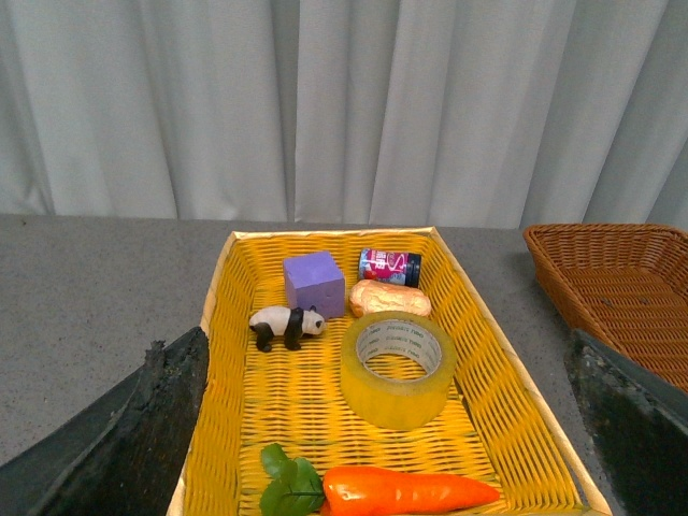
Q: The tape at (398,369) and the spot at (393,72): distance? (Unit: centimetres)
A: 39.2 cm
Q: The spot at (575,294) and the spot at (25,80): distance? (Unit: centimetres)
A: 76.7 cm
Q: The spot at (203,226) and the spot at (570,459): distance? (Unit: centimetres)
A: 59.6 cm
Q: The spot at (517,331) and the spot at (597,402): distance? (Unit: centimetres)
A: 46.4 cm
Q: Distance of the tape at (398,369) from the lens? (Unit: centimetres)
A: 45.3 cm
Q: I'd like the distance from the camera to the spot at (393,72). (Unit: centimetres)
A: 58.0 cm
Q: Identify whichever of the spot at (570,459) and the spot at (25,80) lies farther from the camera.
A: the spot at (25,80)
Q: Work out whether the spot at (597,402) or the spot at (575,294) is the more distant one.
A: the spot at (575,294)
